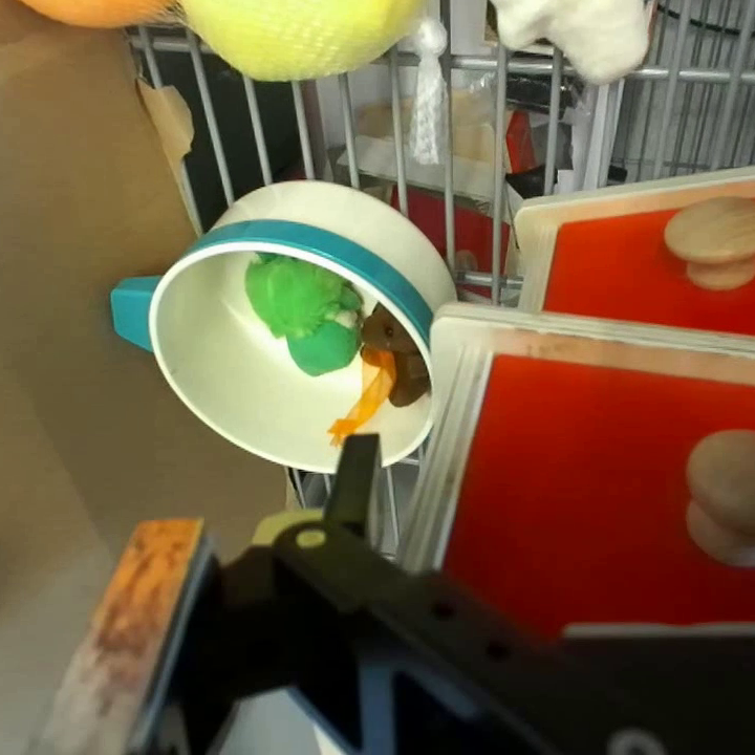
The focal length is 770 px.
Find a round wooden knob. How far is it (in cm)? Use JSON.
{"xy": [748, 489], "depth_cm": 14.8}
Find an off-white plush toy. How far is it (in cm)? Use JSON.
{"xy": [577, 34], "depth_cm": 23.7}
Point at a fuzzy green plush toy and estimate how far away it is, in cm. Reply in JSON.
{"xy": [309, 304], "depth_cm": 33.1}
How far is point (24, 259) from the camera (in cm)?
29.4
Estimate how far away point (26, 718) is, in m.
0.363
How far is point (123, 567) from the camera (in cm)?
10.6
